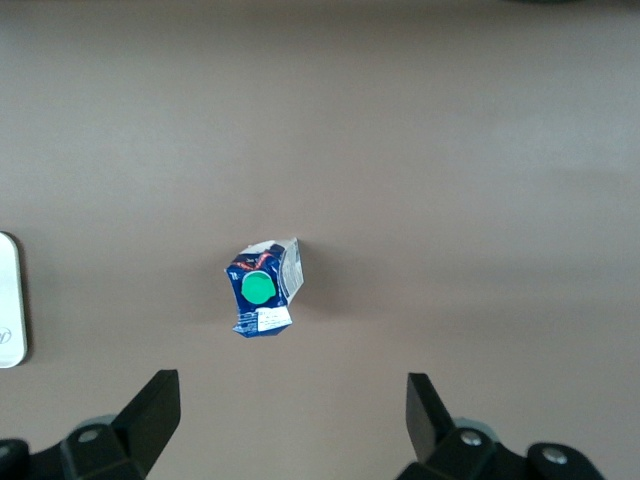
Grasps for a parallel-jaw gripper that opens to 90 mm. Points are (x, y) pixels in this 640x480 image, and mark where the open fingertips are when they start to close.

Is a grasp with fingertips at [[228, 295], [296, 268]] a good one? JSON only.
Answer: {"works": true}

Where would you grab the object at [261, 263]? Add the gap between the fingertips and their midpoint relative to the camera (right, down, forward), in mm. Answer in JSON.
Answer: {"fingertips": [[233, 300], [295, 286]], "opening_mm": 71, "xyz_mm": [-64, 57, 425]}

